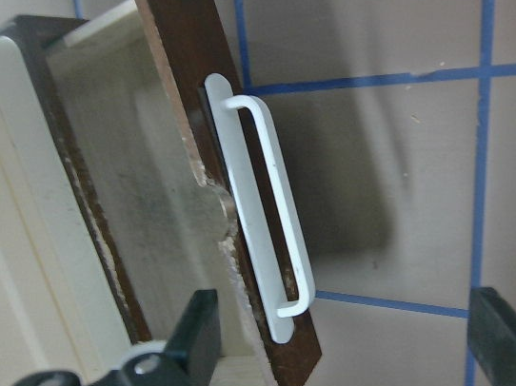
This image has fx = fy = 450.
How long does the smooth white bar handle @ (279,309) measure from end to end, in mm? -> 158 millimeters
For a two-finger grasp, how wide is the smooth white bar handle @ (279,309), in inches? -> 1.5 inches
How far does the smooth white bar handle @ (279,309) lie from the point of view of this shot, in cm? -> 32.1 centimeters
